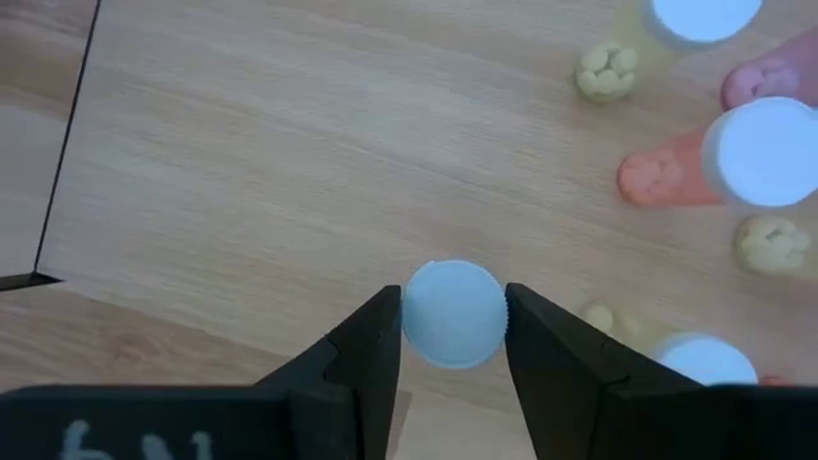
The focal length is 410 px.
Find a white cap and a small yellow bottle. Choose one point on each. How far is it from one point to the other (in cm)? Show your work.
White cap: pixel (455, 307), depth ~ 9.7 cm
Small yellow bottle: pixel (666, 30), depth ~ 9.9 cm
Offset in the image plane ~ 8.5 cm
Depth offset = 9.9 - 9.7 = 0.2 cm
Distance = sqrt(offset in the image plane**2 + depth offset**2) = sqrt(8.5**2 + 0.2**2) = 8.5 cm
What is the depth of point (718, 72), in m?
0.158
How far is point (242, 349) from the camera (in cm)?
21.2
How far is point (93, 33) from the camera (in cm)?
17.6
